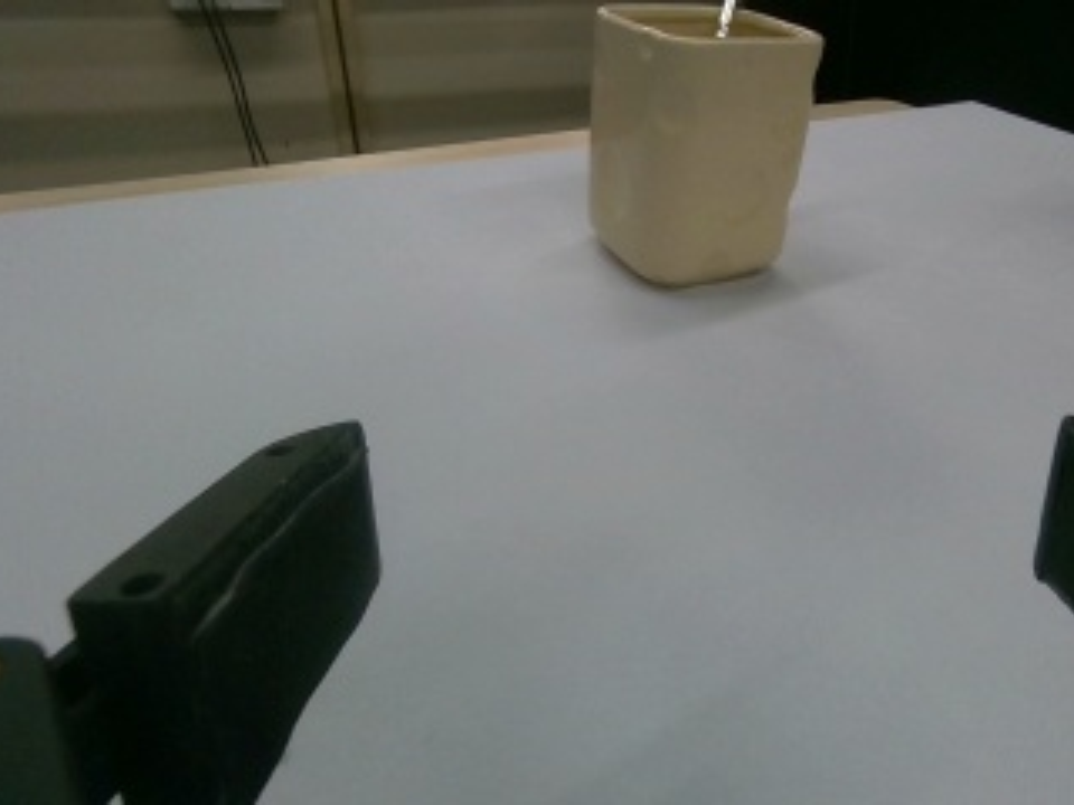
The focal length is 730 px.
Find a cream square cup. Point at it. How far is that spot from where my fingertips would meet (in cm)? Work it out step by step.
Where the fingertips would meet: pixel (697, 450), depth ≈ 11.4 cm
Cream square cup: pixel (699, 98), depth ≈ 28.6 cm
Forward = object depth - fingertip depth = 28.6 - 11.4 = 17.2 cm
Right of the fingertips ≈ 1.6 cm
Down from the fingertips ≈ -12.7 cm
Total distance = sqrt(forward^2 + right^2 + down^2) = sqrt(17.2^2 + 1.6^2 + (-12.7)^2) = 21.4 cm
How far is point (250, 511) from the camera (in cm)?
6.8
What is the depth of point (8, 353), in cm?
26.7
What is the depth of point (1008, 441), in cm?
26.7
